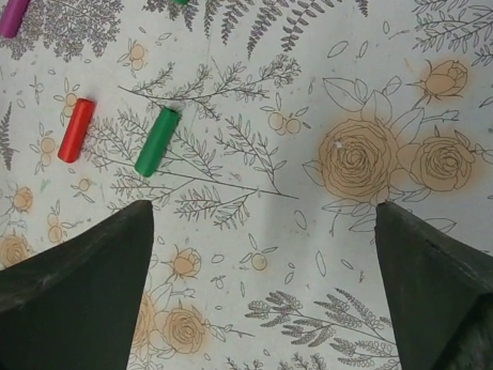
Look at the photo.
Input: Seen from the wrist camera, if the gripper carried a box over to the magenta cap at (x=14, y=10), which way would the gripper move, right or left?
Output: left
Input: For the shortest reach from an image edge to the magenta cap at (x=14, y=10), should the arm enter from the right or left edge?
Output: left
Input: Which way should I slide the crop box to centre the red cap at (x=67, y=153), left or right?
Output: left
